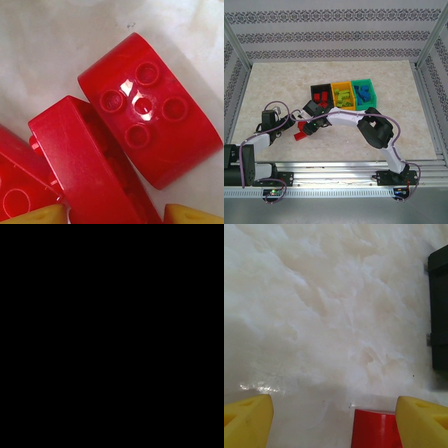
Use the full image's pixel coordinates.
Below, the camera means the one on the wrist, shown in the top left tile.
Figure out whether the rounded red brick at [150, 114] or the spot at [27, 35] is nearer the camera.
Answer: rounded red brick at [150, 114]
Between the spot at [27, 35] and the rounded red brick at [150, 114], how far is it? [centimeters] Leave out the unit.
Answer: 8.0
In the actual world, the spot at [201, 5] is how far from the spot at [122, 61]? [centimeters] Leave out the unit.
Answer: 4.6
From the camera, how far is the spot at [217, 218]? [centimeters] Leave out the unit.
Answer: 7.4
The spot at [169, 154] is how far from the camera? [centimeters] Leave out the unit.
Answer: 8.6
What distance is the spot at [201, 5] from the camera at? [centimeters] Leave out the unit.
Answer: 10.7
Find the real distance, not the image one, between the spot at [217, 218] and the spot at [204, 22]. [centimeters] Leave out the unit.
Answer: 8.0
